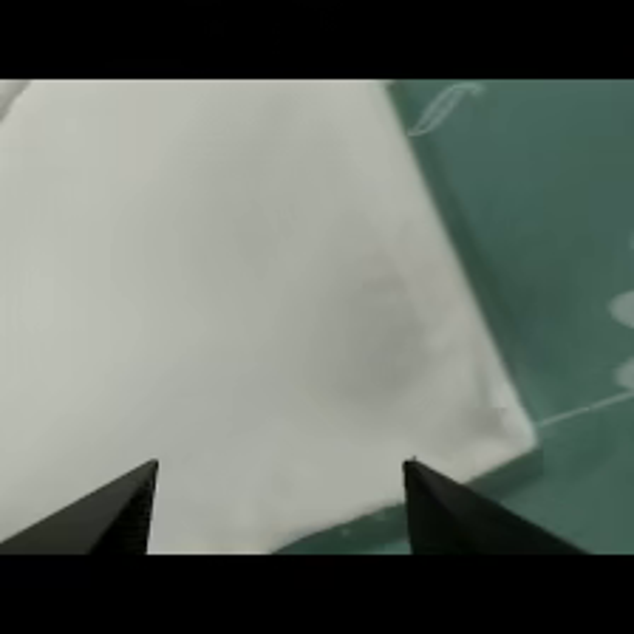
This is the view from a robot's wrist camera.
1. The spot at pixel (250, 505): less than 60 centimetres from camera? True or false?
True
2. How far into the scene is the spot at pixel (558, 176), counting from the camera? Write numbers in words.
Twenty-one centimetres
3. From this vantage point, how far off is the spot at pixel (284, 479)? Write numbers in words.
Thirty-one centimetres
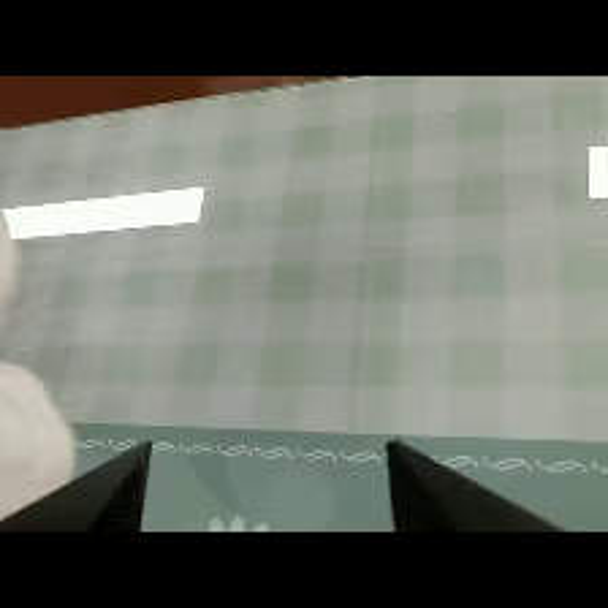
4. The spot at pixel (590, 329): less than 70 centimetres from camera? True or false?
True
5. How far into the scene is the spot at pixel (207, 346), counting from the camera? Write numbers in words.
Fifty-seven centimetres
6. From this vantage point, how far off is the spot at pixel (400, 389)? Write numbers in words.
Fifty centimetres
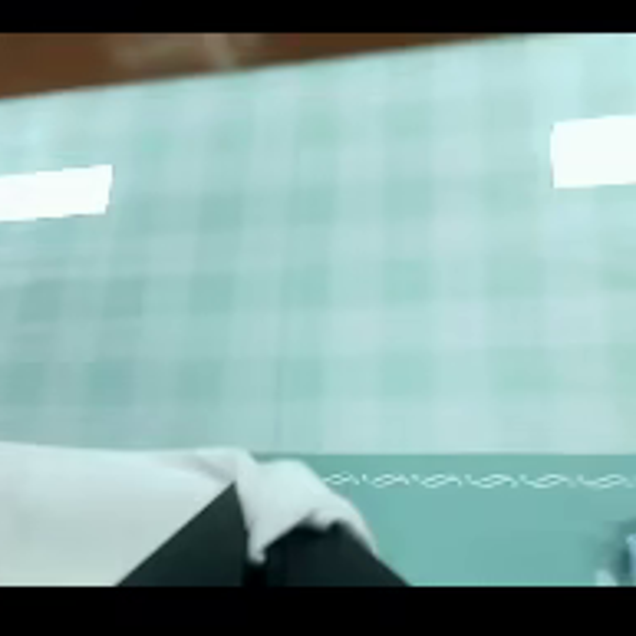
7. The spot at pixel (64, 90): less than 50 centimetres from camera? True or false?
False
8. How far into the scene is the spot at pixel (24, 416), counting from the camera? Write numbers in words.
Sixty-one centimetres
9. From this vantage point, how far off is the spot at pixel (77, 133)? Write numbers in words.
Seventy-four centimetres
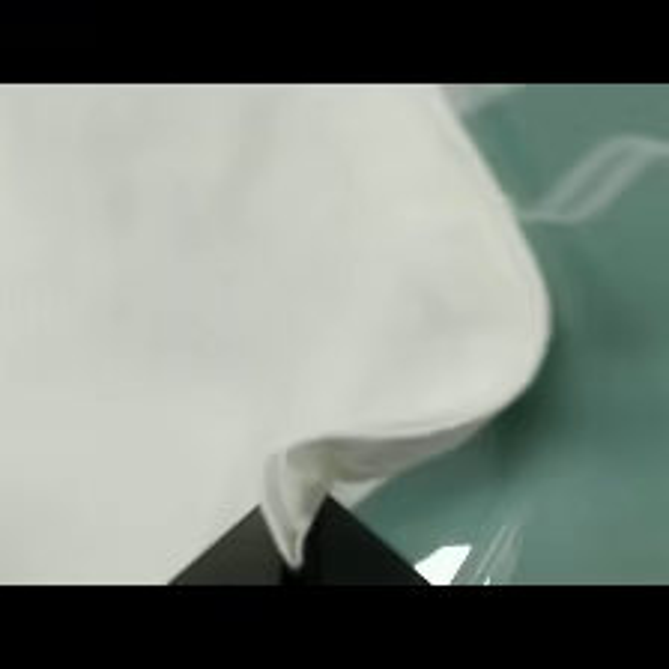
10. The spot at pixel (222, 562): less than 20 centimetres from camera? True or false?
True
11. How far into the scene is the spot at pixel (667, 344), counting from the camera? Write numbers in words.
Fourteen centimetres
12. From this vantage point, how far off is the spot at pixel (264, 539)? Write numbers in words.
Fifteen centimetres
